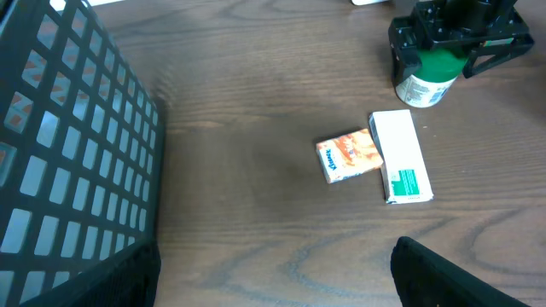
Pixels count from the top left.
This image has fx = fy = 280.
- The green-lidded jar: how far in front of the fingers, along the direction the hand points? A rough figure will do. Tell me briefly.
- 30 cm.
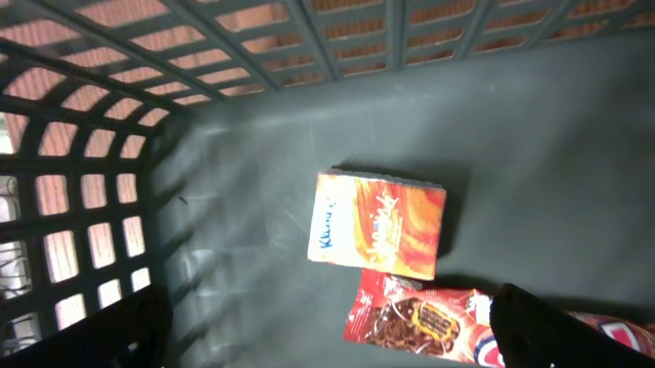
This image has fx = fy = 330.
- The red snack packet @ (431, 322): how far in front of the fingers, along the direction the hand points? A rough figure will do. Tell me briefly.
- 7 cm.
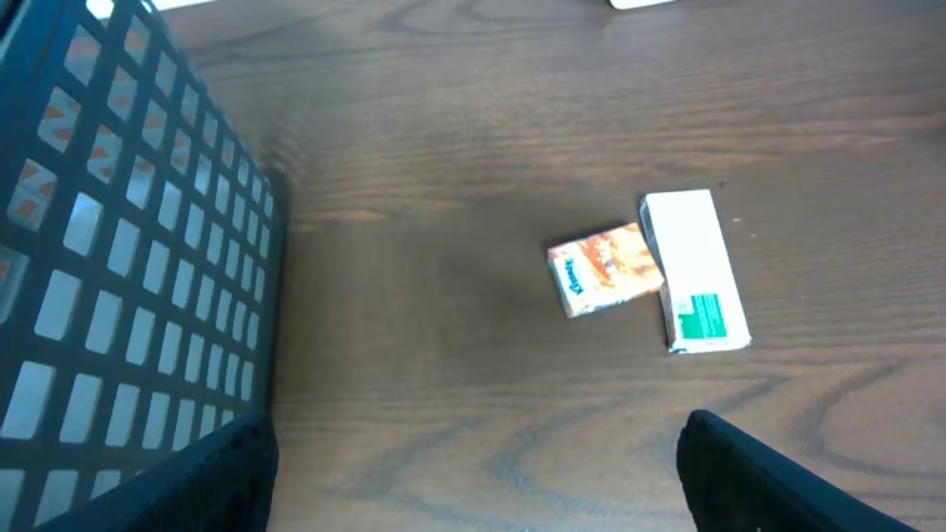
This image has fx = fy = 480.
- The grey basket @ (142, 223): how far in front of the fingers, along the direction the hand points? A rough figure will do. Tell me briefly.
- 15 cm.
